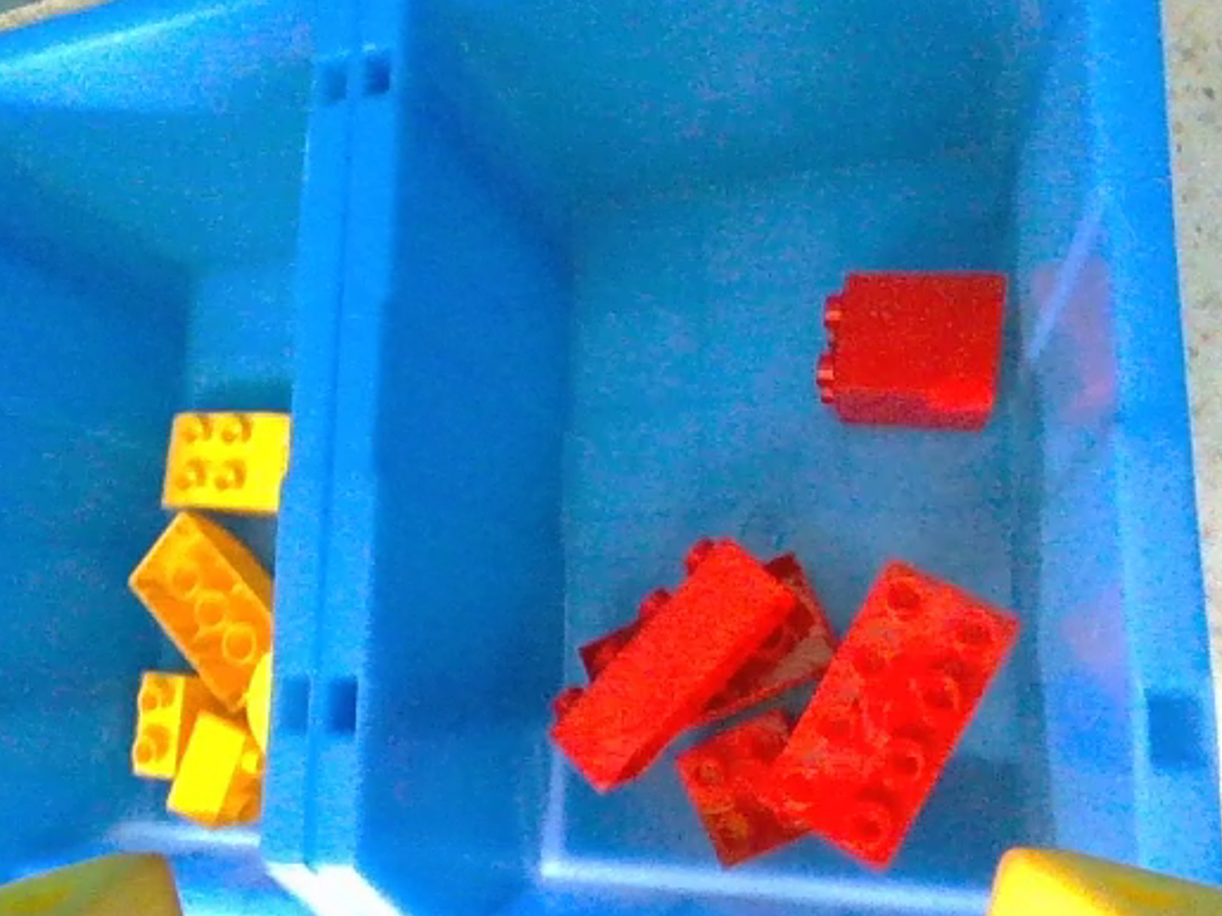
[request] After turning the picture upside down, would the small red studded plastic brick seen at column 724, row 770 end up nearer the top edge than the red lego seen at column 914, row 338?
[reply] yes
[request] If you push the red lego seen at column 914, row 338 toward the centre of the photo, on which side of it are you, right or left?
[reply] right
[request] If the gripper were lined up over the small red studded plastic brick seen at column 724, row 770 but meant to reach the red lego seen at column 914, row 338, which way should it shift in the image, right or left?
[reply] right
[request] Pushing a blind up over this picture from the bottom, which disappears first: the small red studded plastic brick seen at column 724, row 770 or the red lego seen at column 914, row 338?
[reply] the small red studded plastic brick
